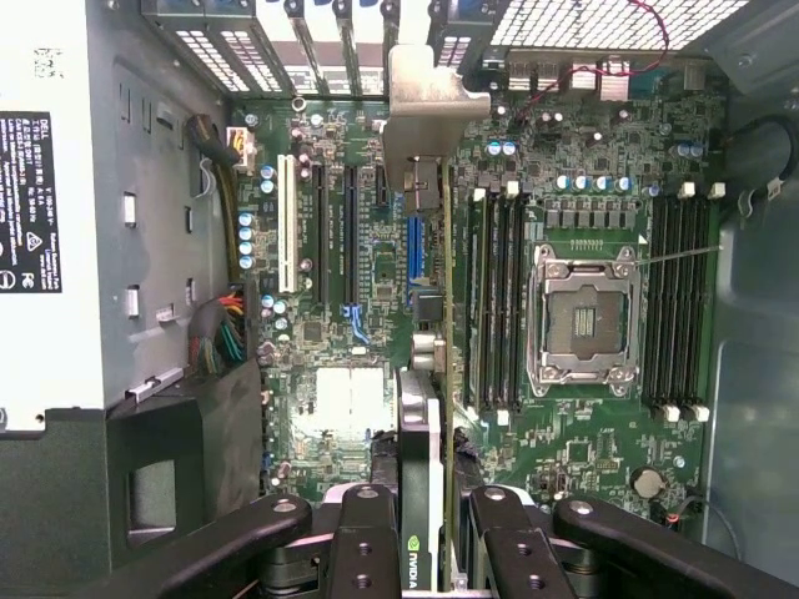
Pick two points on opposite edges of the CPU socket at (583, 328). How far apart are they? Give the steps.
True size ≈ 8.3 cm
Edge pixels: (583, 260), (583, 383)
Apparent size = 383 - 260 = 123 px
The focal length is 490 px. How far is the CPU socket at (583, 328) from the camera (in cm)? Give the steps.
Depth = focal length * true size / apparent size = 490 * 8.3 / 123 = 33.1 cm
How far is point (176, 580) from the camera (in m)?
0.074
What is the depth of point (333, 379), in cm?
32.8
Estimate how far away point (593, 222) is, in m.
0.321
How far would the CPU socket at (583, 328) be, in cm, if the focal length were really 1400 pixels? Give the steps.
Depth = focal length * true size / apparent size = 1400 * 8.3 / 123 = 94.5 cm
